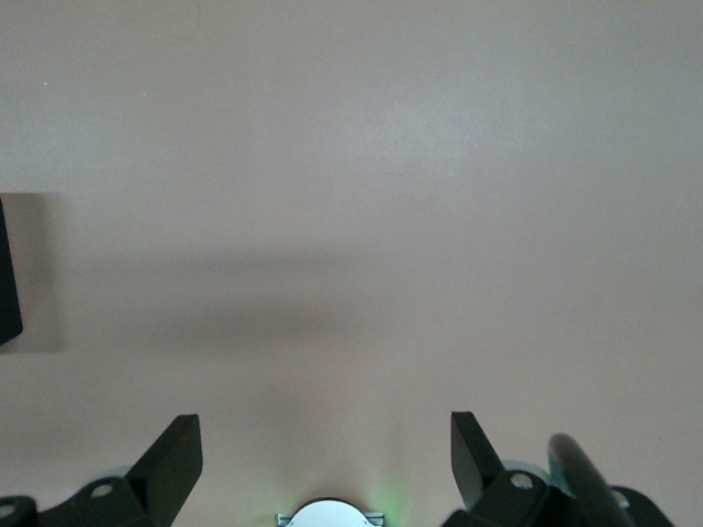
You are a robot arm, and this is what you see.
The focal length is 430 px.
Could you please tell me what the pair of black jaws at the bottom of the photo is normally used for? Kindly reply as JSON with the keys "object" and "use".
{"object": "gripper jaws", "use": "grasping and holding objects"}

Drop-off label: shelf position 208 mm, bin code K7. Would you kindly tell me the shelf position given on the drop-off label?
The shelf position on the label is 208 mm.

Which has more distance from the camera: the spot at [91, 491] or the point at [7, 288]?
the point at [7, 288]

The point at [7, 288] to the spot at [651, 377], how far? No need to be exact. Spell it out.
one hundred one centimetres

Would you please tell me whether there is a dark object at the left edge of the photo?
Yes, there is.

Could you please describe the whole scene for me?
The photo shows a mostly bare, pale grey surface with soft shadows and a faint bright patch. Black gripper parts reach in from the bottom left and bottom right, with a rounded white shape between them at the bottom edge. A dark object is partly visible at the left edge.

